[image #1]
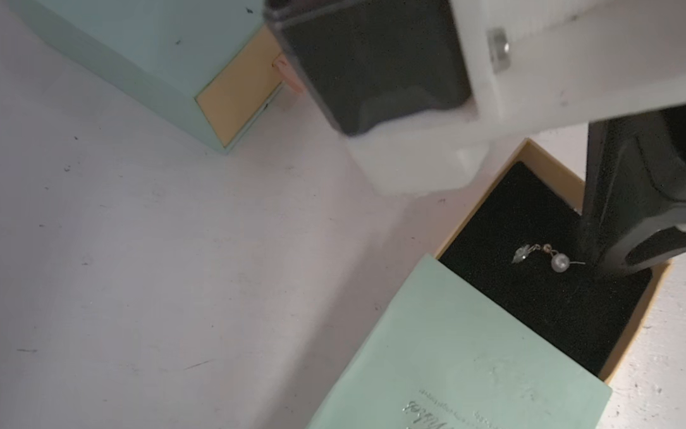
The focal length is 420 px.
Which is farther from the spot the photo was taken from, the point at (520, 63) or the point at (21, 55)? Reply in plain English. The farther one is the point at (21, 55).
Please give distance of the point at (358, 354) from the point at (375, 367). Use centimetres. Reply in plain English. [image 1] It comes to 0.8 centimeters.
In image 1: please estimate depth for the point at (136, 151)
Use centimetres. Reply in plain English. Estimated at 22.0 centimeters.
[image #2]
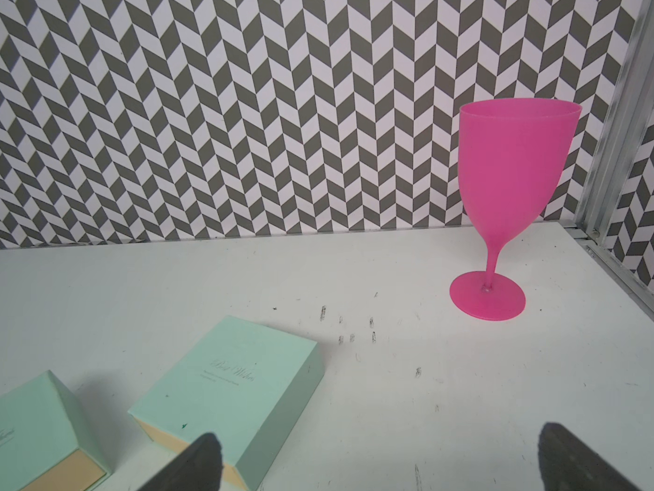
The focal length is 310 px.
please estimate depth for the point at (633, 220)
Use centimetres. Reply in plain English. I'd say 39.5 centimeters.
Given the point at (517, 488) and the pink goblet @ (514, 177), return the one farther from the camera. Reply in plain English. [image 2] The farther one is the pink goblet @ (514, 177).
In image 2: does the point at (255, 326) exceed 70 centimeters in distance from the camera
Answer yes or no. No
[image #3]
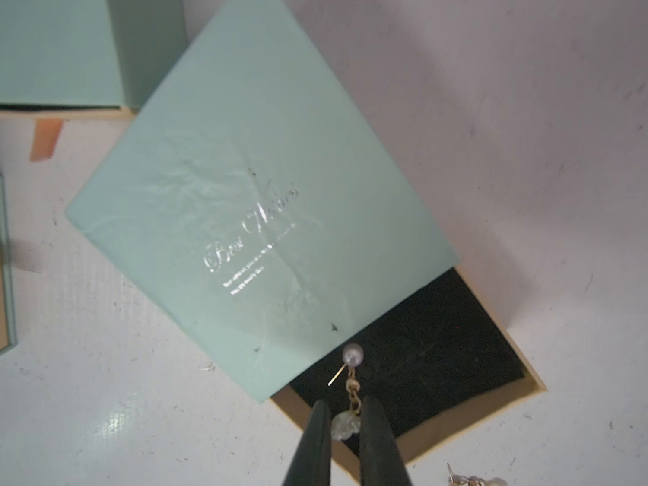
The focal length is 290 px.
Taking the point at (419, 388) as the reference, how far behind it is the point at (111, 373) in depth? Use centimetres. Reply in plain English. The point at (111, 373) is 2.8 centimeters farther back.
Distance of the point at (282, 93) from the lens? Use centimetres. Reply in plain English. 7.8 centimeters, roughly.
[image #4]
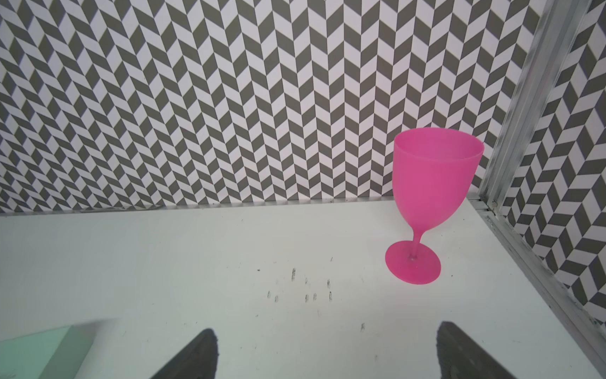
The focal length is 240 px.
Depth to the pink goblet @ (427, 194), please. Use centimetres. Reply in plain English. About 23.9 centimeters.
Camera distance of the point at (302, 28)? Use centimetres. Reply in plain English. I'd say 35.1 centimeters.
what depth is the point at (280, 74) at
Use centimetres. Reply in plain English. Maybe 38.2 centimeters.
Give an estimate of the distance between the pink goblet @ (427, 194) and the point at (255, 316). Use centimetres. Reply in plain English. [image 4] About 23.6 centimeters.
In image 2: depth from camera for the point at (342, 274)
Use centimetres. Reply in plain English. Approximately 39.8 centimeters.
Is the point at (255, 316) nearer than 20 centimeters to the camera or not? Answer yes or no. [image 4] No
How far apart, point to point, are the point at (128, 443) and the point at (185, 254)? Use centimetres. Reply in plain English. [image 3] 15.7 centimeters
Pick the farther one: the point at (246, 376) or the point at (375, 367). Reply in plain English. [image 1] The point at (246, 376) sits farther back.
